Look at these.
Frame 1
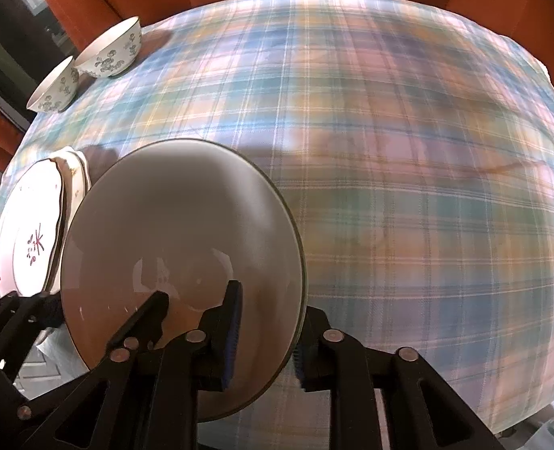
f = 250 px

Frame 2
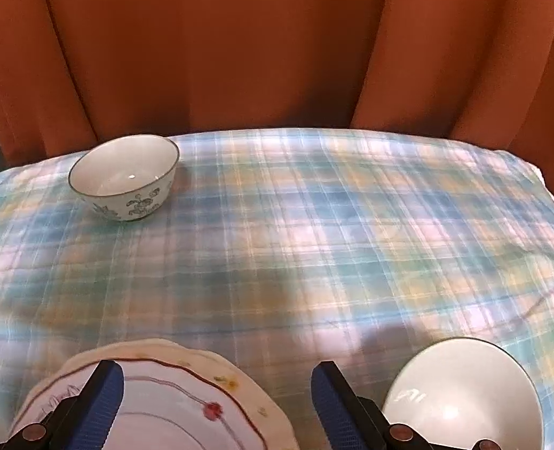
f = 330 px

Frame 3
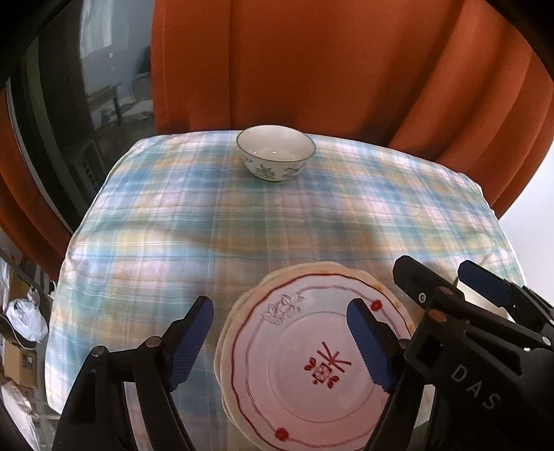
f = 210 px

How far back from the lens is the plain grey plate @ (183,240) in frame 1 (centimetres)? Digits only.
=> 13.0
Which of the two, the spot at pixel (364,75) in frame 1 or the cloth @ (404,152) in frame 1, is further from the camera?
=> spot at pixel (364,75) in frame 1
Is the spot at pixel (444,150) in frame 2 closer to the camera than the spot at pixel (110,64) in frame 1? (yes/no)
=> No
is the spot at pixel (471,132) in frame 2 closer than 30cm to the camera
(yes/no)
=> No
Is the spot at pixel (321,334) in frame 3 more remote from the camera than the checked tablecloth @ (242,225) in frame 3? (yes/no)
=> No
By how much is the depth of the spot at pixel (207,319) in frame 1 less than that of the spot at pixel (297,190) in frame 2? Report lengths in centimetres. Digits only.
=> 33.2
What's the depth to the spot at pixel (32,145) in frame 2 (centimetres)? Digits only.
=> 43.8
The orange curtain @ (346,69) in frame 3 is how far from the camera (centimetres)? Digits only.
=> 32.4
